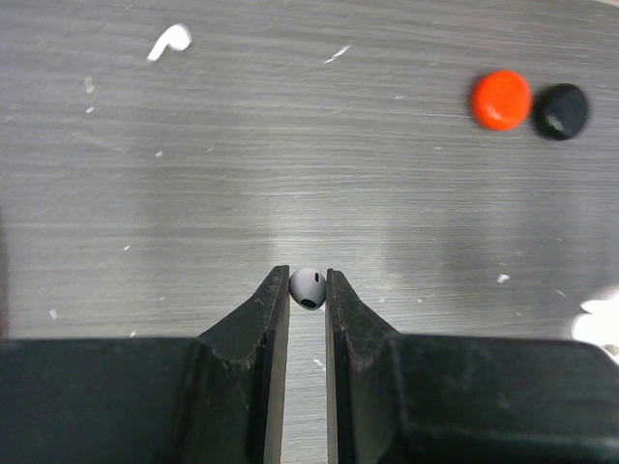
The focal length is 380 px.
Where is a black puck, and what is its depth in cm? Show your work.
Location: (562, 106)
Edge pixels: (533, 111), (588, 111)
Size in the image = 588 - 533 = 55 px
Physical size: about 4.8 cm
Distance = focal length * physical size / size in the image = 380 * 4.8 / 55 = 33.2 cm
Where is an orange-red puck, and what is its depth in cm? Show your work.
Location: (501, 101)
Edge pixels: (501, 71), (501, 130)
Size in the image = 130 - 71 = 59 px
Physical size: about 4.7 cm
Distance = focal length * physical size / size in the image = 380 * 4.7 / 59 = 30.3 cm
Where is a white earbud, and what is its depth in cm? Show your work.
Location: (177, 38)
Edge pixels: (153, 47), (190, 33)
Size in the image = sqrt((190 - 153)^2 + (47 - 33)^2) = 40 px
Physical size: about 2.8 cm
Distance = focal length * physical size / size in the image = 380 * 2.8 / 40 = 26.6 cm
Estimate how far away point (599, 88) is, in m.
0.349
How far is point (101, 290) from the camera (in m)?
0.274
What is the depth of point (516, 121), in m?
0.314
